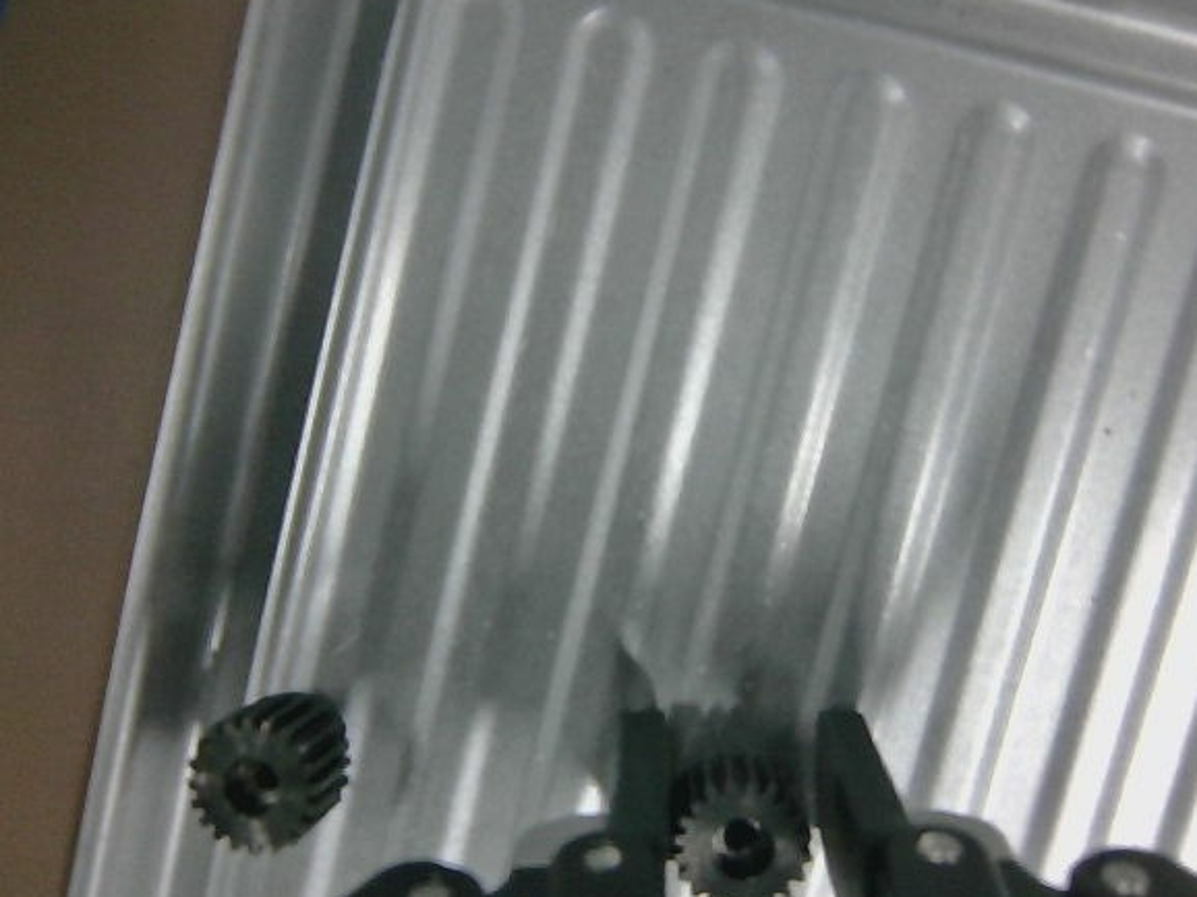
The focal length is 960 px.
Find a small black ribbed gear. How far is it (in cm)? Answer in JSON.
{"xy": [270, 763], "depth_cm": 14.1}
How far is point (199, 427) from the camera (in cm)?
14.8
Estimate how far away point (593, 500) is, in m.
0.150
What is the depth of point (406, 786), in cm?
15.4
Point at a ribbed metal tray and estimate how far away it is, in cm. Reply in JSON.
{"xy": [825, 311], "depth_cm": 14.7}
